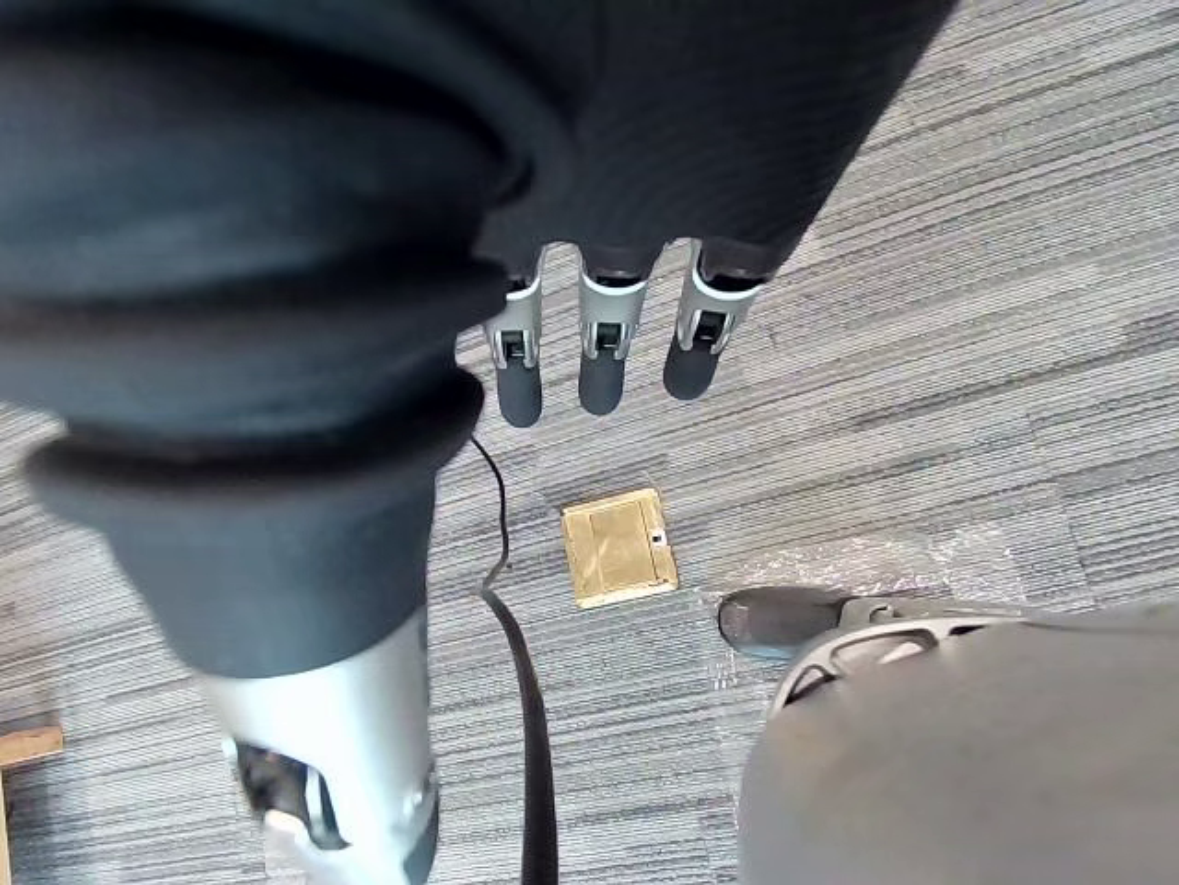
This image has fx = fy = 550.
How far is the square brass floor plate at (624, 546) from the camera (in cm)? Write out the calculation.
Real size ≈ 10.7 cm
Edges: (568, 558), (668, 538)
Apparent size = sqrt((668 - 568)^2 + (558 - 538)^2) = 102 px
Distance from the camera = focal length * real size / apparent size = 550 * 10.7 / 102 = 57.7 cm
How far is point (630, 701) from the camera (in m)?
0.593
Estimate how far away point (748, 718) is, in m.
0.559
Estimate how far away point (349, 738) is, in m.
0.063
